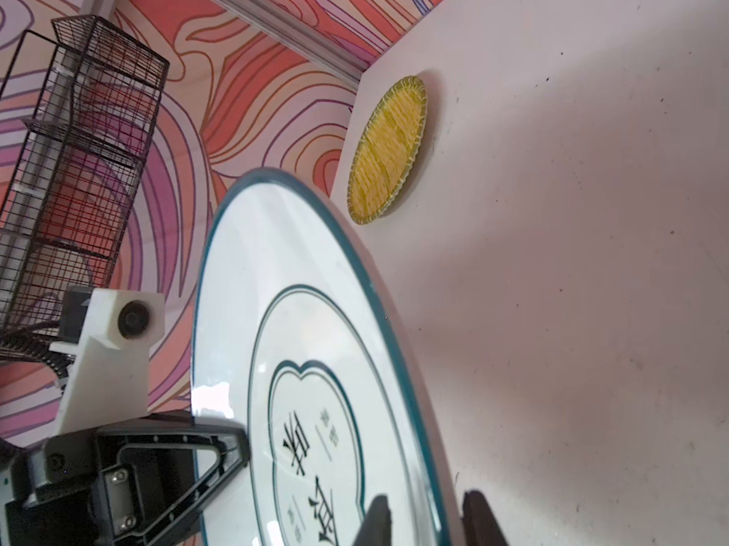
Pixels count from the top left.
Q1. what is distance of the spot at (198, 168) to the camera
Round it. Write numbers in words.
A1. twenty-eight inches

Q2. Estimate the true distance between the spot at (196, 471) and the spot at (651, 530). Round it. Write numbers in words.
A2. nine inches

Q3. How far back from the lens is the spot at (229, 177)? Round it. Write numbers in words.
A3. twenty-eight inches

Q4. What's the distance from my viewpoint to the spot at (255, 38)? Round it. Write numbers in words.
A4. twenty-nine inches

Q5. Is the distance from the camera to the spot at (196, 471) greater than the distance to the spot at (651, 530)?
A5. yep

